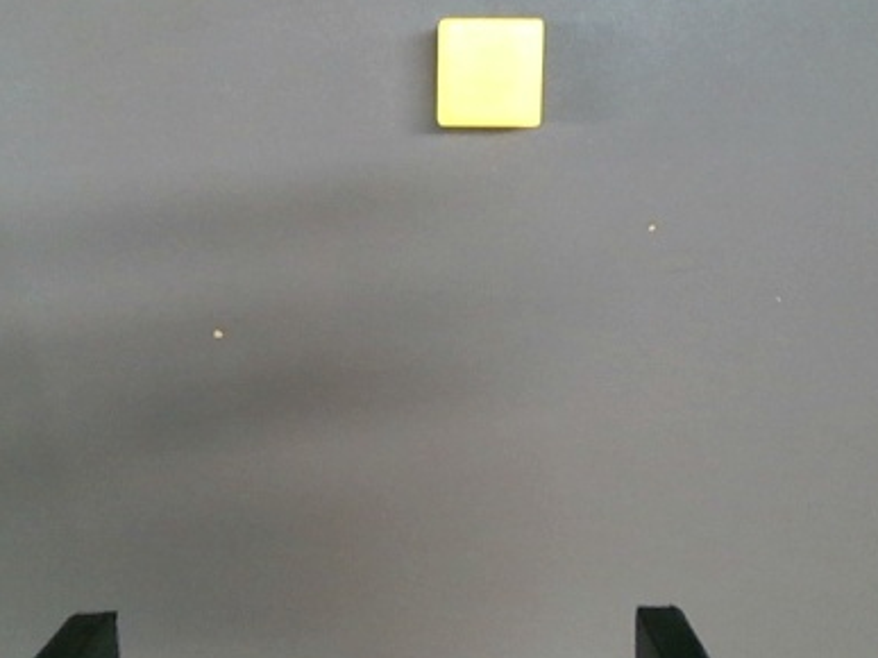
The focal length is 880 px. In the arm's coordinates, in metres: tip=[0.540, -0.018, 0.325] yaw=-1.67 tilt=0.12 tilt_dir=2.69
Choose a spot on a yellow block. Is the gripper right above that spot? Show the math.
Yellow block: at (488, 57)
Going straight down, the gripper lands at: (436, 277)
Gap right in the image ≈ 0.026 m
Gap up in the image ≈ 0.113 m
Image right, in the arm's axes = (cos(yaw), sin(yaw)) = (cos(-1.67), sin(-1.67)) = (-0.099, -0.995)
Image up, in the arm's axes = (-sin(yaw), cos(yaw)) = (0.995, -0.099)
Move = gap right × image right + gap up × image up = 0.026 × (-0.099, -0.995) + 0.113 × (0.995, -0.099) = (0.110, -0.037) m
Target = tip + move = (0.540, -0.018) + (0.110, -0.037) = (0.650, -0.055) m
Distance to move = √(0.110² + (-0.037)²) = 0.116 m
Lined up (within 0.02 m)? 0.116 ≥ 0.02, so no
